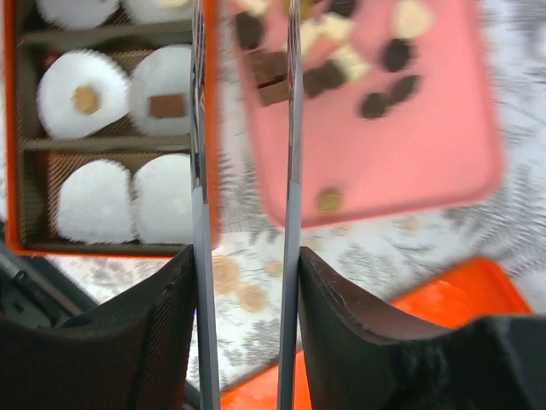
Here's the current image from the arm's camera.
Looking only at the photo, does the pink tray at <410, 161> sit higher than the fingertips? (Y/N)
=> Y
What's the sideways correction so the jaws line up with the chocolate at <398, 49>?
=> 13.3 centimeters right
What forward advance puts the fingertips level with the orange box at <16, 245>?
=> 12.1 centimeters
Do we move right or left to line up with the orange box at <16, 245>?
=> left
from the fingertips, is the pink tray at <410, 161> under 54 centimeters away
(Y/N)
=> Y
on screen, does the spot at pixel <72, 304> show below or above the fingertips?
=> below
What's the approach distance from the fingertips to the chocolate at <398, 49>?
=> 23.8 centimeters
